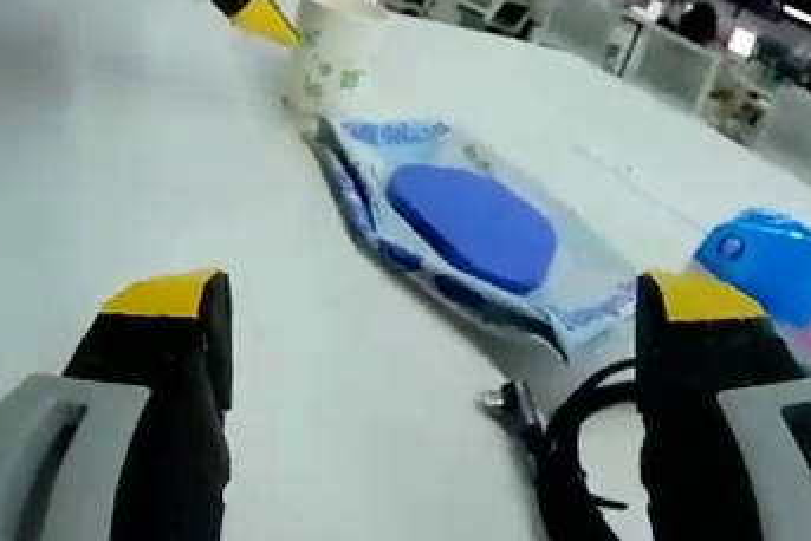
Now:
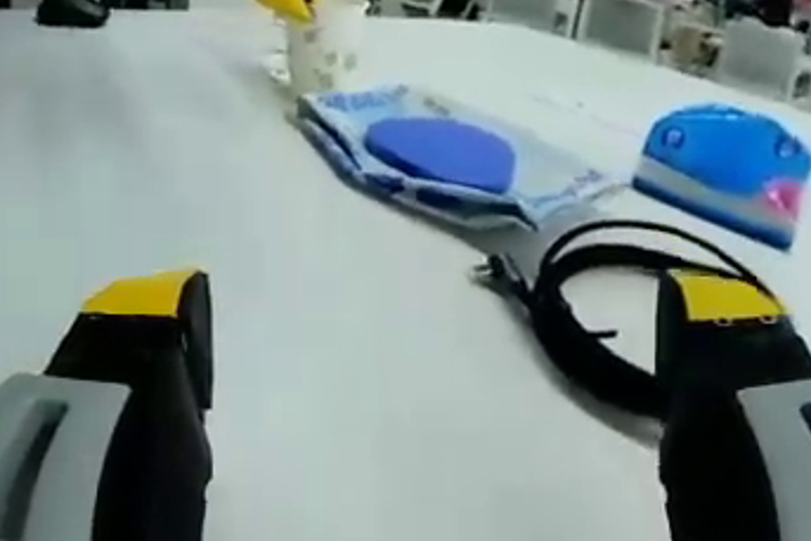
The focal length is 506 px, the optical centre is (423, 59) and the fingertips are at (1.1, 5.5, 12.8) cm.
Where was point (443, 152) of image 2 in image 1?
[474, 224]
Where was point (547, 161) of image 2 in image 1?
[590, 259]
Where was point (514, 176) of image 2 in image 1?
[549, 272]
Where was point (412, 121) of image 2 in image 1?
[445, 172]
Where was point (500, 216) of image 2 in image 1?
[526, 332]
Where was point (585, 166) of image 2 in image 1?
[631, 270]
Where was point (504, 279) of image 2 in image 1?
[517, 417]
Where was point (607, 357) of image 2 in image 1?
out of view
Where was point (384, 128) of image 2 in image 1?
[412, 176]
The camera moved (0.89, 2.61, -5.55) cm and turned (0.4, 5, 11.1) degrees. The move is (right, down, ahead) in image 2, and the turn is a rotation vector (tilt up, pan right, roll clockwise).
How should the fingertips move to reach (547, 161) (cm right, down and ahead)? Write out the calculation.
Same point in image 1: (590, 259)
Lens distortion: too large to triangulate
Depth ≈ 31.4 cm
Right of the camera ≈ 8.0 cm
Down from the camera ≈ 6.6 cm
From the fingertips = (right, down, depth) − fingertips = (8.0, 6.6, 31.4) − (1.1, 5.5, 12.8) = (6.9, 1.1, 18.6) cm
Would the fingertips close on that exact spot? no
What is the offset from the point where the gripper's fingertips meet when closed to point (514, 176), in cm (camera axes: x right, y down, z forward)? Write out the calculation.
Same point in image 1: (549, 272)
Lens distortion: too large to triangulate
Depth ≈ 30.2 cm
Right of the camera ≈ 5.6 cm
Down from the camera ≈ 7.2 cm
From the fingertips = (right, down, depth) − fingertips = (5.6, 7.2, 30.2) − (1.1, 5.5, 12.8) = (4.5, 1.7, 17.4) cm
Would the fingertips close on that exact spot? no
